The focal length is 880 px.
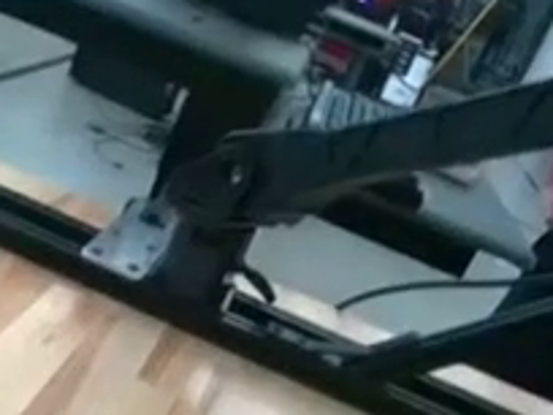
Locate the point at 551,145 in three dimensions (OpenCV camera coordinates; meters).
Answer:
(0.147, -0.032, 0.526)

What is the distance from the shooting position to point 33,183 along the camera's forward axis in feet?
2.57

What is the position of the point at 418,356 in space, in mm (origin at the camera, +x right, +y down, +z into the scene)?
(97, 106, 635)

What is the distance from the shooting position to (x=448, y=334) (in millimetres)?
636

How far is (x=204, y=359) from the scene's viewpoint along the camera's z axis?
0.61 meters

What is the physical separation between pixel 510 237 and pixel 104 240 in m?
0.56

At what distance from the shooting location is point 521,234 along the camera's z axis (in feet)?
3.66

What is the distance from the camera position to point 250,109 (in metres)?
1.01

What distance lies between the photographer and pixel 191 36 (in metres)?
1.00

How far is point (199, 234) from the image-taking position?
0.64 meters

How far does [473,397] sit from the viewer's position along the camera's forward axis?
0.70 m

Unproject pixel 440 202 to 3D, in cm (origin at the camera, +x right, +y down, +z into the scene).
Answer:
(18.4, -0.3, 108.5)

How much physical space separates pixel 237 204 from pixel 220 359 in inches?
4.34

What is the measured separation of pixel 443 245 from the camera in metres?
1.03
